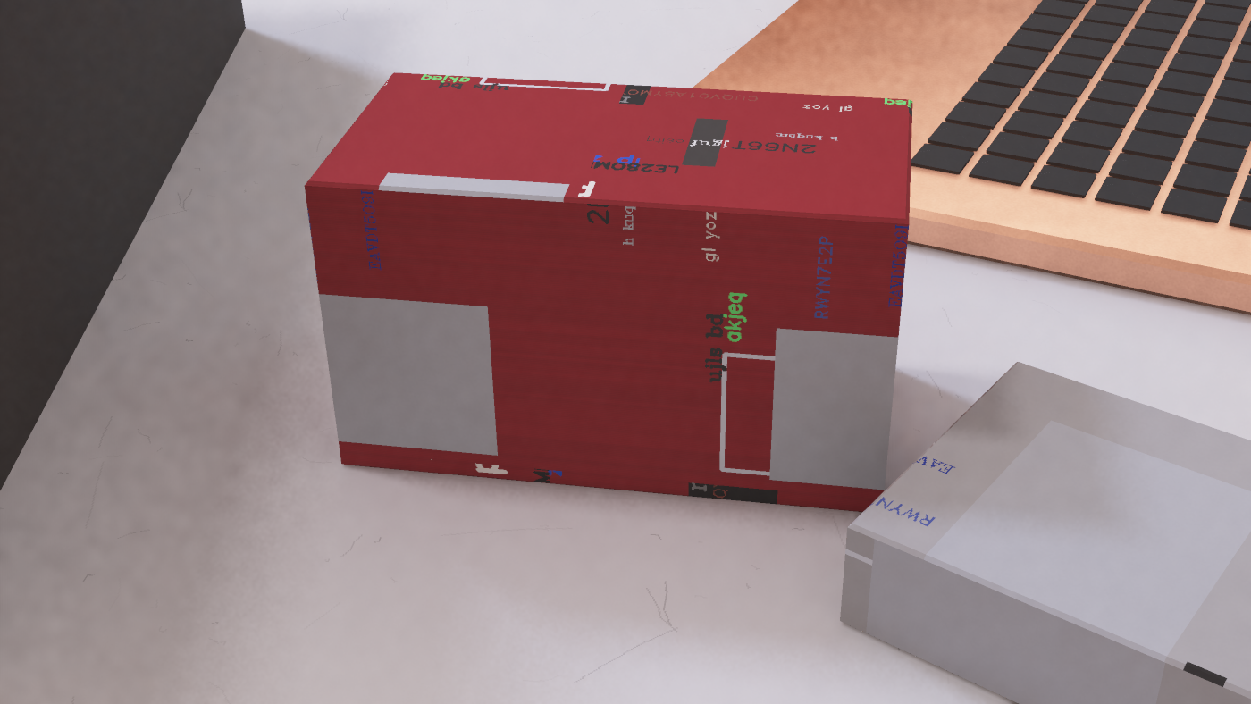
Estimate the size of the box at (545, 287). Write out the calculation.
Actual size ≈ 12.7 cm
Edges: (316, 275), (900, 306)
Apparent size = √((900 − 316)² + (306 − 275)²) = 585 px
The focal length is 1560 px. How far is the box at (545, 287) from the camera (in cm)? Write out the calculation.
Depth = focal length × actual size ÷ apparent size = 1560 × 12.7 ÷ 585 = 33.9 cm
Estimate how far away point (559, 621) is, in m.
0.32
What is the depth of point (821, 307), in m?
0.33
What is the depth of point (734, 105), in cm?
36.4
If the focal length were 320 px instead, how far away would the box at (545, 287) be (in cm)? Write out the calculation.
Depth = focal length × actual size ÷ apparent size = 320 × 12.7 ÷ 585 = 6.9 cm
